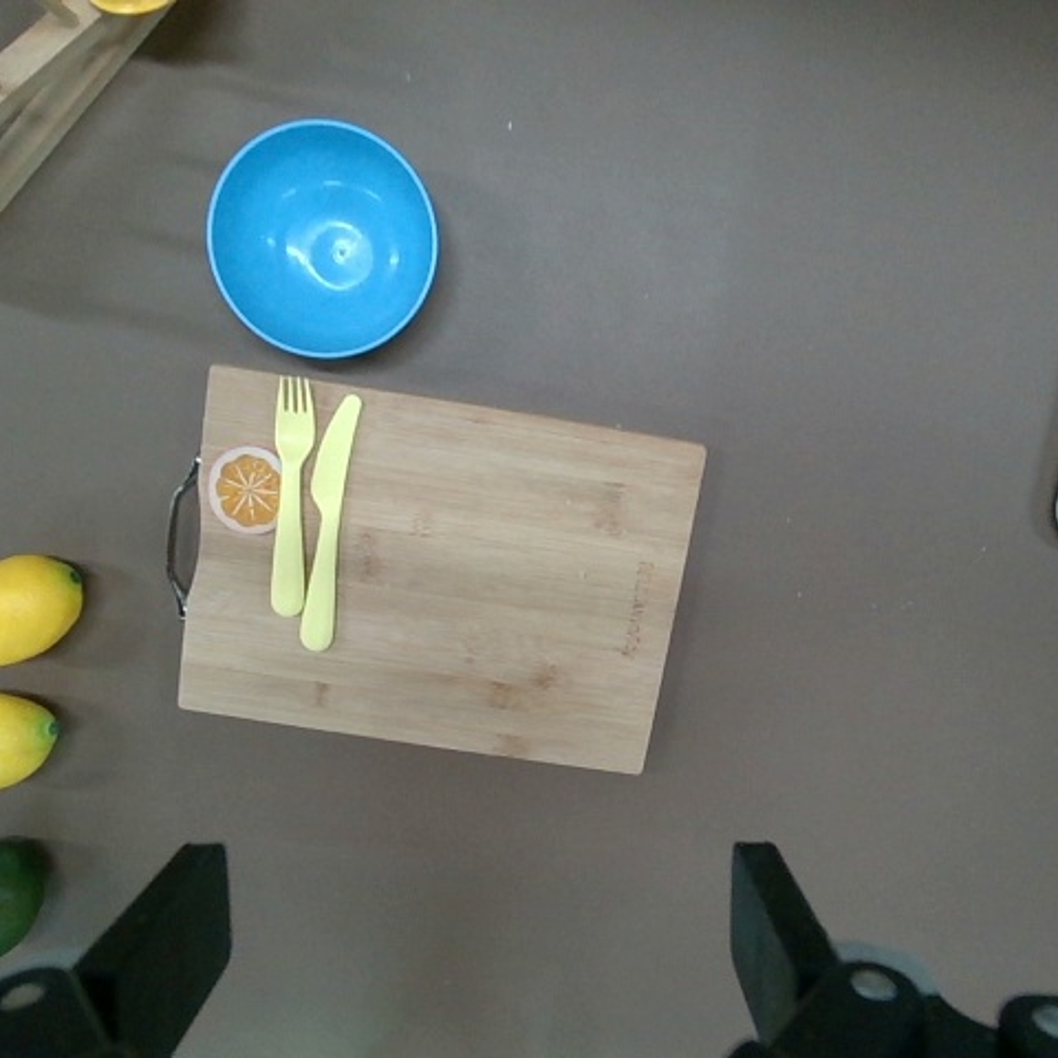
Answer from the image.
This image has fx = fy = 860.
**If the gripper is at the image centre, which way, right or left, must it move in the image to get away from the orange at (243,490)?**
right

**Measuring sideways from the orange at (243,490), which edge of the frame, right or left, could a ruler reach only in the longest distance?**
right

